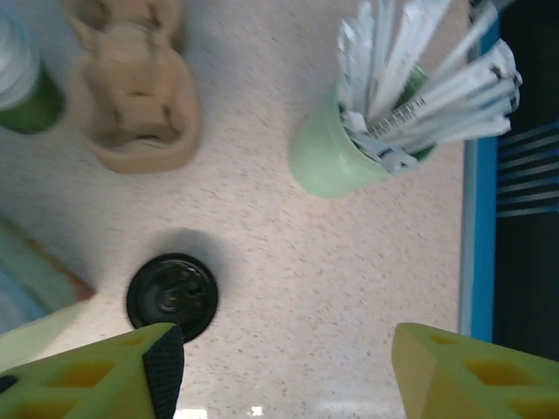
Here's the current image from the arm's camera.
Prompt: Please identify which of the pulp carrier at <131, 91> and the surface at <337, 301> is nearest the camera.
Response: the pulp carrier at <131, 91>

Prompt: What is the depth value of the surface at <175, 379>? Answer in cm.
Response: 8.8cm

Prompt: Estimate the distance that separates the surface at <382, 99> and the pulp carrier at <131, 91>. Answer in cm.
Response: 23.8cm

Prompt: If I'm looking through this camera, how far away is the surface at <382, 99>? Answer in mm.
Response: 313mm

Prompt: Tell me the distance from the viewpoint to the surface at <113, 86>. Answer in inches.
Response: 12.5in

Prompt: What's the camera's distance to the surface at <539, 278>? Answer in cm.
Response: 42.9cm

